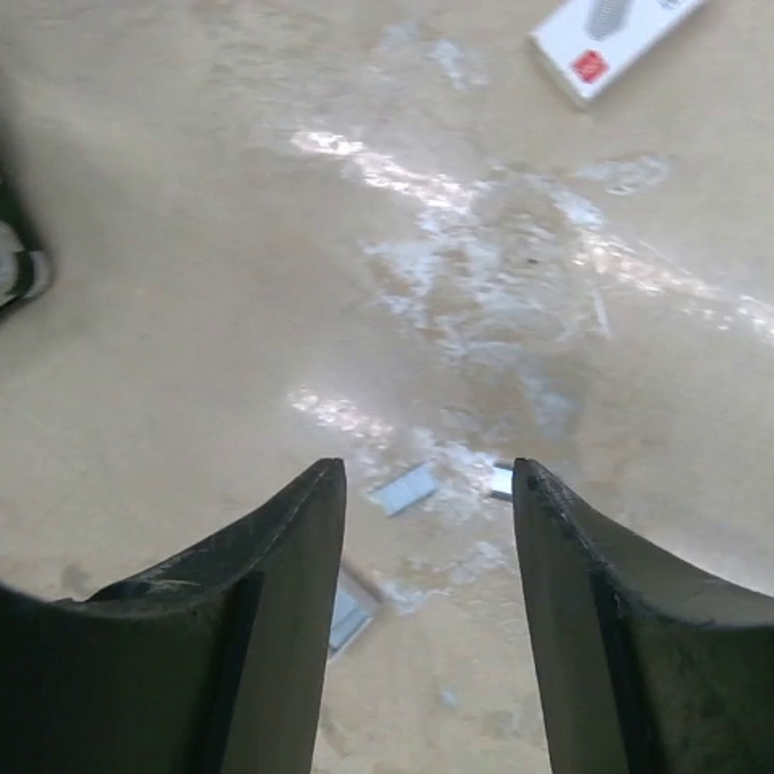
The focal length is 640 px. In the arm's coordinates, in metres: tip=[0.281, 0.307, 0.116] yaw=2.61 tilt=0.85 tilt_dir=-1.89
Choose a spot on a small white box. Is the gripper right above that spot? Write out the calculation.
Small white box: pixel (590, 41)
Where the gripper would land: (492, 429)
Gap right in the picture ≈ 0.038 m
Gap up in the picture ≈ 0.133 m
Picture right, in the arm's axes = (cos(yaw), sin(yaw)) = (cos(2.61), sin(2.61)) = (-0.862, 0.507)
Picture up, in the arm's axes = (-sin(yaw), cos(yaw)) = (-0.507, -0.862)
Move = gap right × picture right + gap up × picture up = 0.038 × (-0.862, 0.507) + 0.133 × (-0.507, -0.862) = (-0.100, -0.095) m
Target = tip + move = (0.281, 0.307) + (-0.100, -0.095) = (0.181, 0.212) m
Distance to move = √((-0.100)² + (-0.095)²) = 0.138 m
Lined up (within 0.02 m)? 0.138 ≥ 0.02, so no
